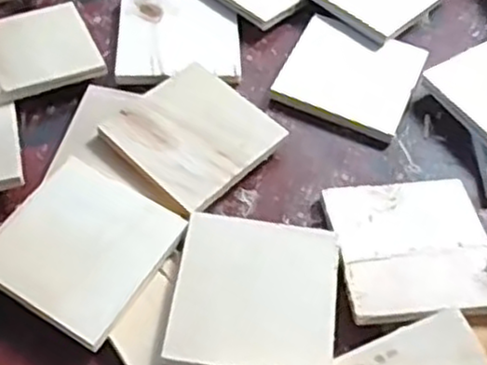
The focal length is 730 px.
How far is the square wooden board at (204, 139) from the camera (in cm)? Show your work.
Edges: (145, 93), (242, 180)
Actual size ≈ 8.7 cm
Apparent size = sqrt((242 - 145)^2 + (180 - 93)^2) = 130 px
Distance from the camera = focal length * actual size / apparent size = 730 * 8.7 / 130 = 48.9 cm
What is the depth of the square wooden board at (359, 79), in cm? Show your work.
Edges: (288, 55), (409, 101)
Actual size ≈ 9.5 cm
Apparent size = sqrt((409 - 288)^2 + (101 - 55)^2) = 129 px
Distance from the camera = focal length * actual size / apparent size = 730 * 9.5 / 129 = 53.8 cm
